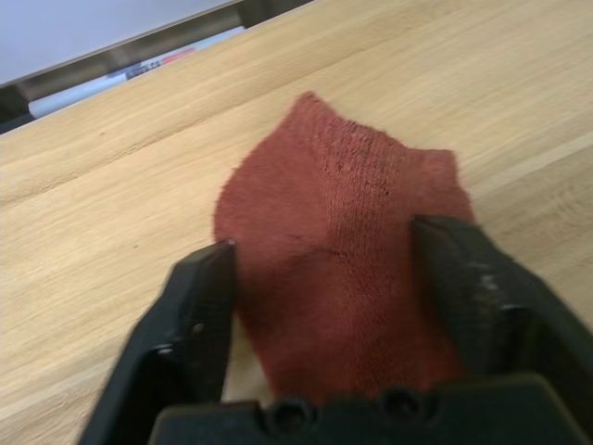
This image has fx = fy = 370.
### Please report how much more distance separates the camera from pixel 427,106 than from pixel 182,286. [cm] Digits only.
6.2

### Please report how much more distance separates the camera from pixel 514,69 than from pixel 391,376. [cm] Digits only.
5.2

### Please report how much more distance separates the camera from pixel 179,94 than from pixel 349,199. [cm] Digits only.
5.1

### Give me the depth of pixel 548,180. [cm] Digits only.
12.3

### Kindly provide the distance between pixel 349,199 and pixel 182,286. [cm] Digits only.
5.1

